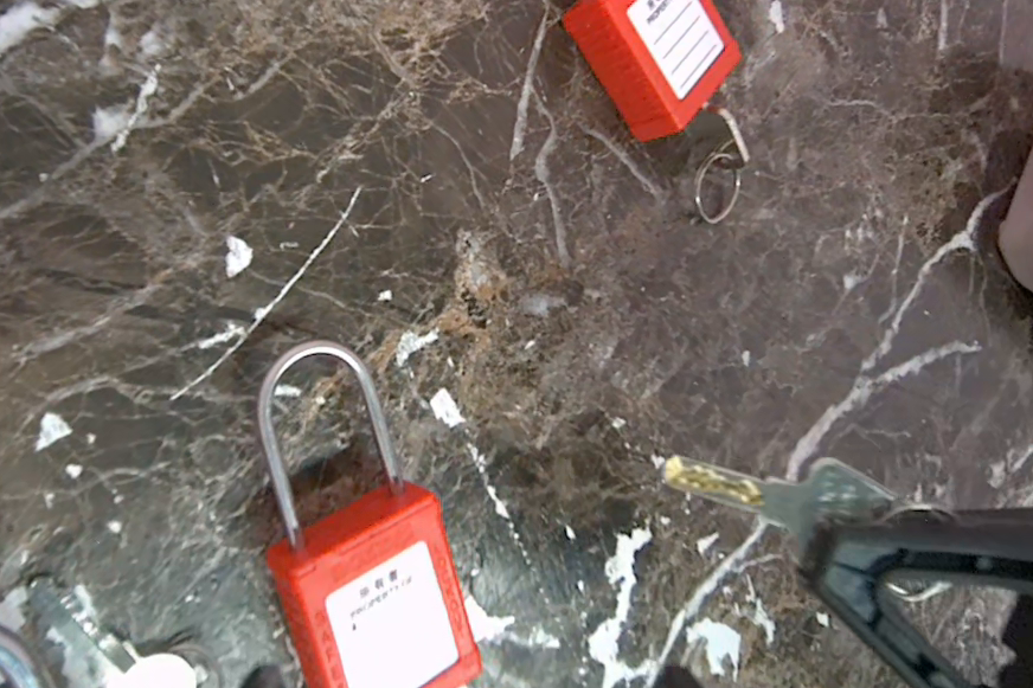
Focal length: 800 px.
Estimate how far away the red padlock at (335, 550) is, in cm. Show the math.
Real size ≈ 4.1 cm
Endpoints: (271, 570), (442, 518)
Apparent size = √((442 − 271)² + (570 − 518)²) = 179 px
Distance from the camera = focal length × real size / apparent size = 800 × 4.1 / 179 = 18.3 cm
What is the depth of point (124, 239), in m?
0.177
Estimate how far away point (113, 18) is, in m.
0.178
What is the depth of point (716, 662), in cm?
26.8
